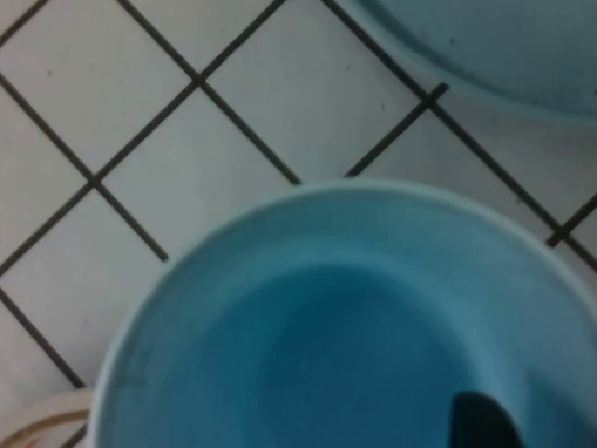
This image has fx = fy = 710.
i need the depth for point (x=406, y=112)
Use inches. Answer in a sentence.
Looking through the camera, point (x=406, y=112) is about 7.9 inches away.
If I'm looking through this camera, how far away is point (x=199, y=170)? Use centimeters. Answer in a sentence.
From the lens, point (x=199, y=170) is about 20.5 centimeters away.
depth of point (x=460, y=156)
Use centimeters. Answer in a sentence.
From where the picture was taken, point (x=460, y=156) is about 20.0 centimeters away.
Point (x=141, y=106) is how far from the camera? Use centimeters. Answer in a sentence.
Seen from the camera, point (x=141, y=106) lies at a depth of 20.9 centimeters.
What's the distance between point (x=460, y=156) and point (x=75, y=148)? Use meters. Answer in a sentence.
The Euclidean distance from point (x=460, y=156) to point (x=75, y=148) measures 0.111 meters.
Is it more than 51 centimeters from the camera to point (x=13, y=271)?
no
